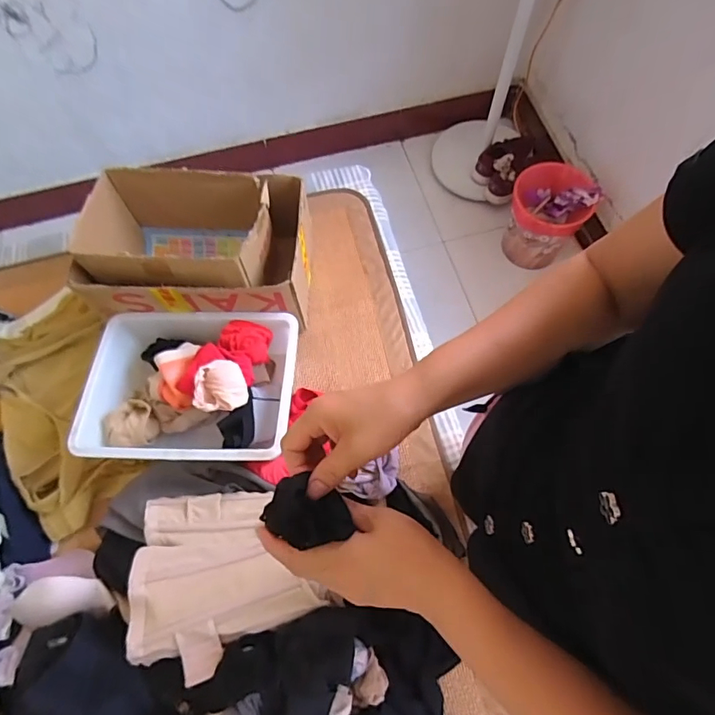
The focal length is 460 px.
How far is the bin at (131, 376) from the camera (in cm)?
84.6
